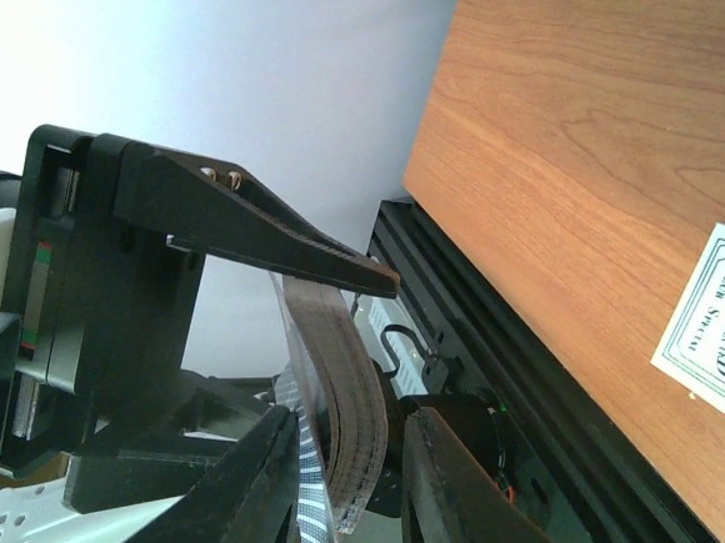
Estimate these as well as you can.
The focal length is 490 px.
* **depth diff point x=501, y=11 - point x=644, y=145:** 0.120m
* **depth diff point x=635, y=251 - point x=133, y=402:** 0.088m
* **depth diff point x=413, y=286 - point x=630, y=95:** 0.228m
* **direct distance point x=644, y=145–point x=501, y=11:** 0.182m
* **point x=674, y=295 depth from viewpoint:** 0.226m
* **Euclidean point x=635, y=251–point x=674, y=295:** 0.030m
